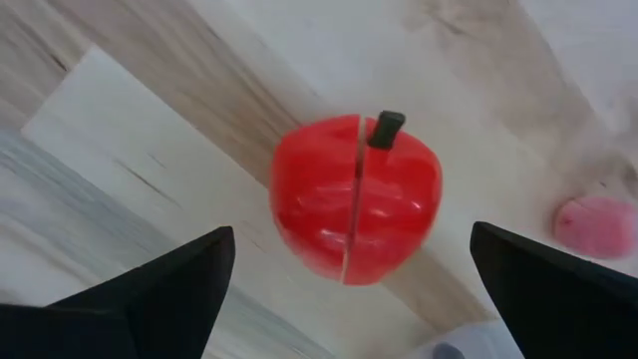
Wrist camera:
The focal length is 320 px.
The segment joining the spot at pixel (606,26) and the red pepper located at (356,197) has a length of 14.4 cm.
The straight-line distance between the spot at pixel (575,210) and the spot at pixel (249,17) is 16.9 cm.
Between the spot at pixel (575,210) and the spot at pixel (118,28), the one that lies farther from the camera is the spot at pixel (575,210).
